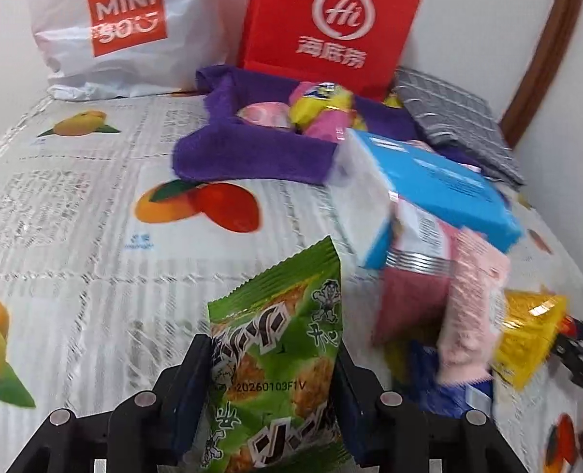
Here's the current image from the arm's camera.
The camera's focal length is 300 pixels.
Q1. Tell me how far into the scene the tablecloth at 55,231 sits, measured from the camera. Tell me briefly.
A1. The tablecloth at 55,231 appears at a camera distance of 14 cm.

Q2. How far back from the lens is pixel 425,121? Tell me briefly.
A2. Along the camera's viewing axis, pixel 425,121 is 39 cm out.

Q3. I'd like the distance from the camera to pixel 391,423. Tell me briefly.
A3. Seen from the camera, pixel 391,423 lies at a depth of 6 cm.

